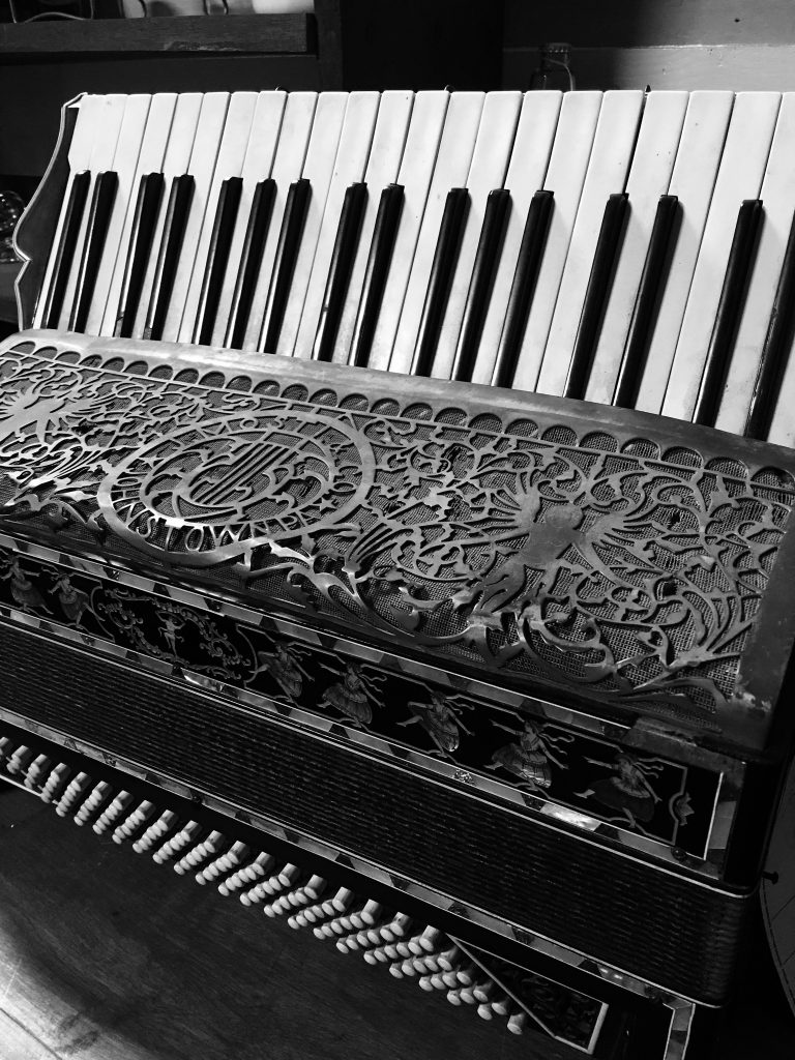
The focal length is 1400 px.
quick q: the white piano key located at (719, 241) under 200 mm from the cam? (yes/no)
no
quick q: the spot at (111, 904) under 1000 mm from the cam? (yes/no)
yes
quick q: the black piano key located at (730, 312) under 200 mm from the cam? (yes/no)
no
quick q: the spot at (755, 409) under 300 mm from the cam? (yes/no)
no
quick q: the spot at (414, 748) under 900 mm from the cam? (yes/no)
yes
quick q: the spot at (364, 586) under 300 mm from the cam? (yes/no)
no
